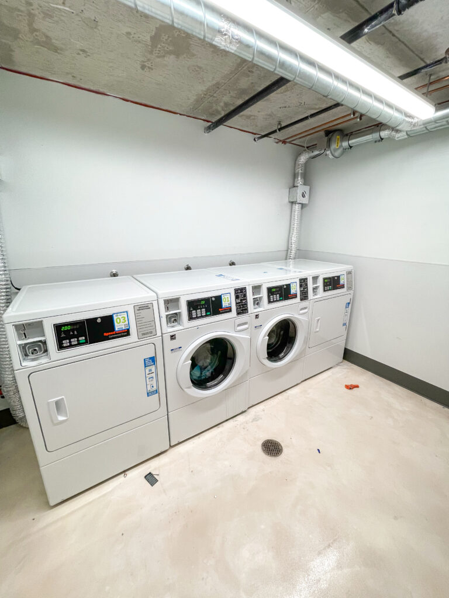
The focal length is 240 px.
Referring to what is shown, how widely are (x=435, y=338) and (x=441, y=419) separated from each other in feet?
2.29

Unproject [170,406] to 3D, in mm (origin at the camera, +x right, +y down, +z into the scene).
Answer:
(-373, 740, 1646)

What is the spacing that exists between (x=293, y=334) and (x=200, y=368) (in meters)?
0.96

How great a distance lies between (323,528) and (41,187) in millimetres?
2772

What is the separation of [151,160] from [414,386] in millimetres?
3281

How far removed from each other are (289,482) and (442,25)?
107 inches

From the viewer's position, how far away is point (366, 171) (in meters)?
2.49

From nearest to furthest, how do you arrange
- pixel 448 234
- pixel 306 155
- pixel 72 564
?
pixel 72 564 → pixel 448 234 → pixel 306 155

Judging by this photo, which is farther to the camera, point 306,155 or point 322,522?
point 306,155

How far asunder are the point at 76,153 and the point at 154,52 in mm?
866

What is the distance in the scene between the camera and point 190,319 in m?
1.57

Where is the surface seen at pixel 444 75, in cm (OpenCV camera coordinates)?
(152, -155, 165)

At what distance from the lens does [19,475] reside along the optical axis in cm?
158

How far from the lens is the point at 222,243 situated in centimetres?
258

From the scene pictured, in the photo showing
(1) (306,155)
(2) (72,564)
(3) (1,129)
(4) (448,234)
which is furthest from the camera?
(1) (306,155)

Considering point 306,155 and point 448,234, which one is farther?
point 306,155

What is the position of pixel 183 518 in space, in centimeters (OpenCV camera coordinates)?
(-23, 123, 134)

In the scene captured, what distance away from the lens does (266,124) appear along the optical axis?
231 centimetres

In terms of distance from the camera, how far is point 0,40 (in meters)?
1.26

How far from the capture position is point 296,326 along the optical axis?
7.29 ft

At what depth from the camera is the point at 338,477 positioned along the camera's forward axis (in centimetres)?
158

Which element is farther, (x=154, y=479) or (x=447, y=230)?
(x=447, y=230)

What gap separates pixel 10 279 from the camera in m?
1.64
